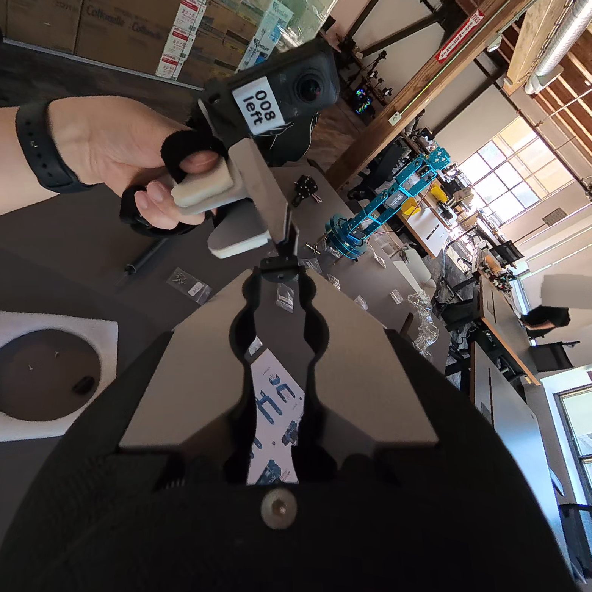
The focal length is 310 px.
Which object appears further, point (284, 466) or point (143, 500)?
point (284, 466)

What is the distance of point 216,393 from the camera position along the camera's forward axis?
0.241 feet

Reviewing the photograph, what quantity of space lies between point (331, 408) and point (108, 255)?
42.4cm

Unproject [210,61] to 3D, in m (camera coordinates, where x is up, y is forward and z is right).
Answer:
(2.338, 3.021, -0.873)

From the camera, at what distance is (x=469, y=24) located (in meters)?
3.008

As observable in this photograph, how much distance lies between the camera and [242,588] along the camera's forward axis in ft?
0.137

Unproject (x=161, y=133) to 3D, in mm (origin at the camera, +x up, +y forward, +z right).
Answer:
(107, 199, -90)

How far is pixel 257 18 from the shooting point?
298.7cm

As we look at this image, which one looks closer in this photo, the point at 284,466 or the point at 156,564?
the point at 156,564

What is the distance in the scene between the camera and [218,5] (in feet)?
8.580

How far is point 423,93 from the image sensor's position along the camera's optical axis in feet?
11.039

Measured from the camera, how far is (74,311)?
1.095 feet

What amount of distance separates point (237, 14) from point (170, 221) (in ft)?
11.986

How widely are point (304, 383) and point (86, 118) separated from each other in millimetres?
436

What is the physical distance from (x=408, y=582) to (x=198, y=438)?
0.043 meters

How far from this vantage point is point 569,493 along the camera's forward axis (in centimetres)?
307.6

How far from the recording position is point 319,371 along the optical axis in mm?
81

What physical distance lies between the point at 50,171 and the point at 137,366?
0.230 m

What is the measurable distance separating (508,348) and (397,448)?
3.210 meters

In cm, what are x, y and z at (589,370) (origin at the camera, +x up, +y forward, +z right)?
(-102.2, 430.8, 394.9)

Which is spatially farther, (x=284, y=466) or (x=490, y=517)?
(x=284, y=466)
